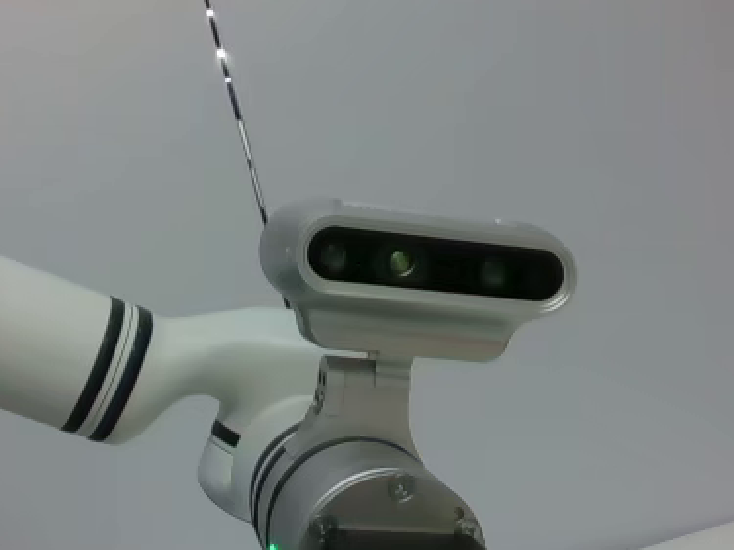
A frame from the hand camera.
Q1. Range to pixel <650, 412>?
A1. 88.7 cm.

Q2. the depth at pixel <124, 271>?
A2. The camera is 83.1 cm from pixel <124, 271>.

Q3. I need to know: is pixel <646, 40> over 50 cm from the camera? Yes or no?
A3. Yes.

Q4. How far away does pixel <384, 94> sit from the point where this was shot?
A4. That's 85.6 cm.

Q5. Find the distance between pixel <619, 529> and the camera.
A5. I'd say 88.4 cm.

